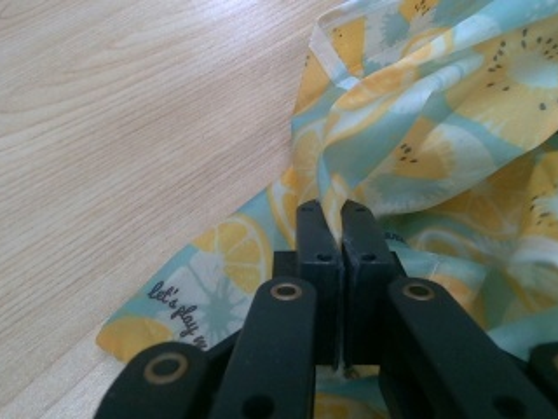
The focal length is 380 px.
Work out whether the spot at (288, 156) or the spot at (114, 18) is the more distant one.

the spot at (114, 18)

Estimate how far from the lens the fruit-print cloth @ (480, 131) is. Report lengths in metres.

~0.12 metres

